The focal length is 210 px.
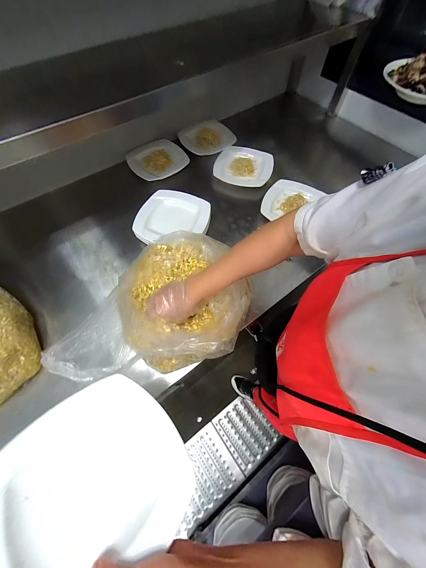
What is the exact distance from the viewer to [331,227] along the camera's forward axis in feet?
0.90

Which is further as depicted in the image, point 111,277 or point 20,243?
point 20,243

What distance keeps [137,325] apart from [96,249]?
0.32m

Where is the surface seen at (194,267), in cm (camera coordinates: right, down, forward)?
(-4.7, -4.0, 52.0)

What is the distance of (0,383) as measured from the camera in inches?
16.35

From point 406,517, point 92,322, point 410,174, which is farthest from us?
point 92,322

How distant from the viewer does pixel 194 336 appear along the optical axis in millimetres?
413

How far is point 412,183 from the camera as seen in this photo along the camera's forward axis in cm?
19.2

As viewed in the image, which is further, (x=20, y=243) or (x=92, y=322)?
(x=20, y=243)

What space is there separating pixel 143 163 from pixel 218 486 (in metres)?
1.37

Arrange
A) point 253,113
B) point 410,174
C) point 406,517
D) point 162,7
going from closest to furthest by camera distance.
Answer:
point 406,517 → point 410,174 → point 162,7 → point 253,113

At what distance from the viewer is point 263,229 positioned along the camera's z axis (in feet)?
1.10

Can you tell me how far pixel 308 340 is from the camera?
248 millimetres

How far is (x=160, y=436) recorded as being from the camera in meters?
1.03

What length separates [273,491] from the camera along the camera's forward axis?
29.46 inches

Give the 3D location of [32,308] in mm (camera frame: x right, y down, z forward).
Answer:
(-473, 63, 554)

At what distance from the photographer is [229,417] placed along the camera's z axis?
1.08 m

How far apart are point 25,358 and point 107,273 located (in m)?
0.26

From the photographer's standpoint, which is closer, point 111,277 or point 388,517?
point 388,517

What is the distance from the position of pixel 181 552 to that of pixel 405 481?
21.6cm

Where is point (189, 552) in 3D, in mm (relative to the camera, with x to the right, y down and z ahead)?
(-23, 267, 210)

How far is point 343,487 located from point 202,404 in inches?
40.10

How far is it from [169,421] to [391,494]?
1.11 metres
